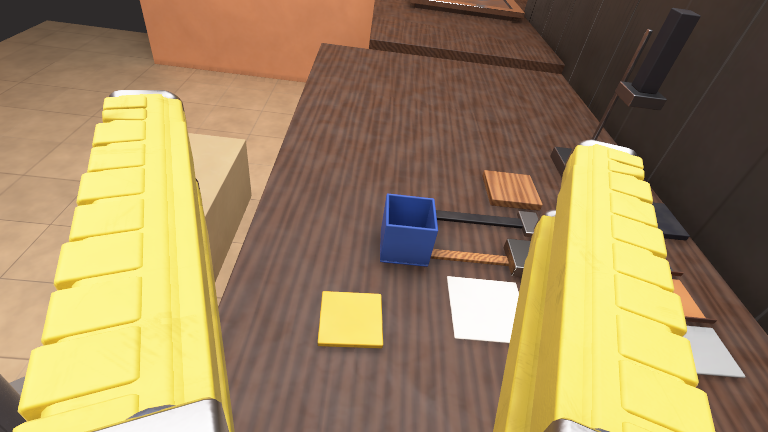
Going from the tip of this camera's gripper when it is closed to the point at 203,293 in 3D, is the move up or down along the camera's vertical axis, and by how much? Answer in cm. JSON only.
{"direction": "down", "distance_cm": 2.9}

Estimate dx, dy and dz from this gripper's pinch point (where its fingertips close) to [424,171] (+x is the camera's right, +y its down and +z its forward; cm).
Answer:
(7.8, -6.8, 63.7)

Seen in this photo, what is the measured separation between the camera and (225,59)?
9.900 feet

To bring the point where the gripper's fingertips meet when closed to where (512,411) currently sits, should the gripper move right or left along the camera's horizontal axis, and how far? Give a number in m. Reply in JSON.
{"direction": "right", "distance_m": 0.031}

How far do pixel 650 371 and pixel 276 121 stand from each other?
107.76 inches

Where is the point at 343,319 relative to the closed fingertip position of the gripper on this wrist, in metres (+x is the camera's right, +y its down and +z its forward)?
(-0.047, 0.141, 0.357)

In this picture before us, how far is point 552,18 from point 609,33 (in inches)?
16.98

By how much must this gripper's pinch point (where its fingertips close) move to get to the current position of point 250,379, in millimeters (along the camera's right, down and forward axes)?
(-140, 189, 296)

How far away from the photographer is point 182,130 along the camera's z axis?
111 mm

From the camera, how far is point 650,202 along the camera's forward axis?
0.365 feet

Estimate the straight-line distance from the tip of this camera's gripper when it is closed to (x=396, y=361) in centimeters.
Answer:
38.0

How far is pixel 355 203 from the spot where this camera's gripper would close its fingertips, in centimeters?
54.2

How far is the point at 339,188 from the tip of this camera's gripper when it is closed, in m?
0.571

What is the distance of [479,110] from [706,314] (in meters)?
0.622

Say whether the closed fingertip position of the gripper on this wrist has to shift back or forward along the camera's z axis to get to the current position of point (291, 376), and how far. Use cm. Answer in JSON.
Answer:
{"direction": "forward", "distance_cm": 30.4}

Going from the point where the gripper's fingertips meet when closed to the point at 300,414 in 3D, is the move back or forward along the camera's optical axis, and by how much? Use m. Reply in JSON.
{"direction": "forward", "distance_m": 0.275}

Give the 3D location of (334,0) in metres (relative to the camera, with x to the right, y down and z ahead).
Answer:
(-0.327, -1.423, 2.753)

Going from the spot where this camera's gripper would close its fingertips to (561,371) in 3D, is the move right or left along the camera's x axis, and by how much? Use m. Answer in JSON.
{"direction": "right", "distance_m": 0.032}

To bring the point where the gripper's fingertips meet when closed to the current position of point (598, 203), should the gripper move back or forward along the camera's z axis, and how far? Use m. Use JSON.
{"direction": "back", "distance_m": 0.038}

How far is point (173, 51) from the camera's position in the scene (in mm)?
2987
